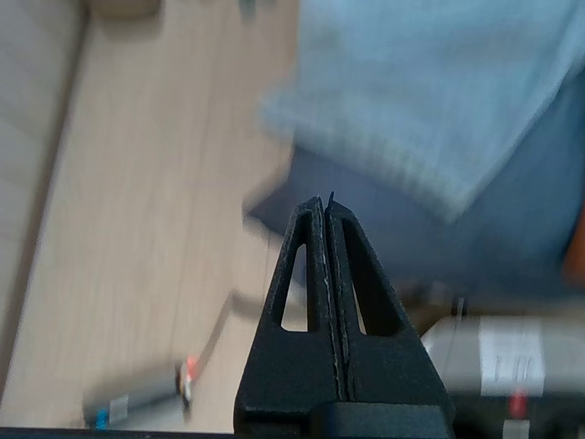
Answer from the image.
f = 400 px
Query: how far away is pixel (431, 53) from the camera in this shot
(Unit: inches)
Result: 14.8 in.
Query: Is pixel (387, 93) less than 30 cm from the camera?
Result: No.
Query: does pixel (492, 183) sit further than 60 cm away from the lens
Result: No.
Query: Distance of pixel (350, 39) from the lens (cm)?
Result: 39.3 cm.
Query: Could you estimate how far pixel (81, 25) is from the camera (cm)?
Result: 128.3 cm.
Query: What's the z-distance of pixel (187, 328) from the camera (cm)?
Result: 104.5 cm.
